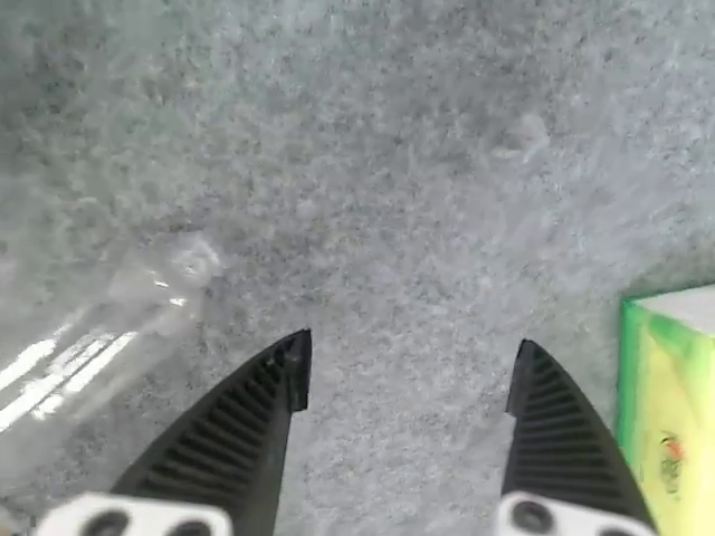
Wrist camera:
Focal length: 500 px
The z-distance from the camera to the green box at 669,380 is 23.8 cm.
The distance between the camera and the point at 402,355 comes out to 24.9 cm.
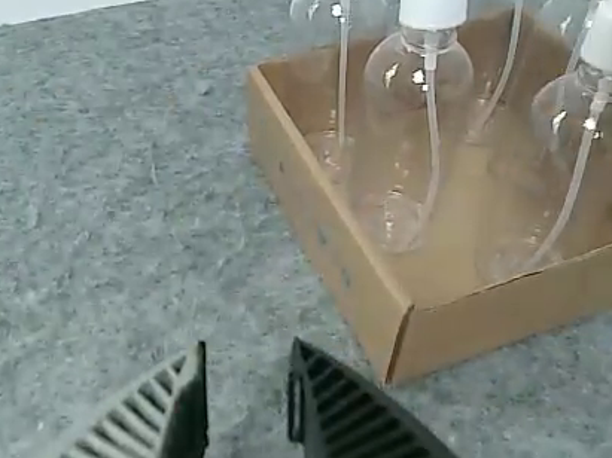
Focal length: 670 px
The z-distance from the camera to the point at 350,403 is 11.0 cm.
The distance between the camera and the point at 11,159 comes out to 33.9 cm.
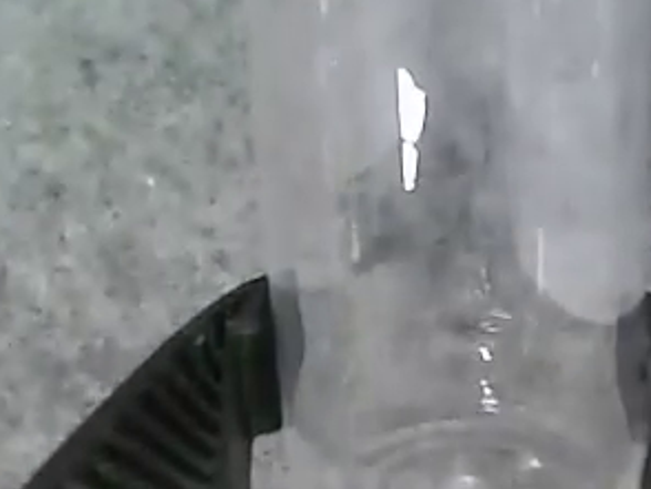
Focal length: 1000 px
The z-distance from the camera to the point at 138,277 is 13.6 cm.
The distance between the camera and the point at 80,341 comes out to 13.9 cm.
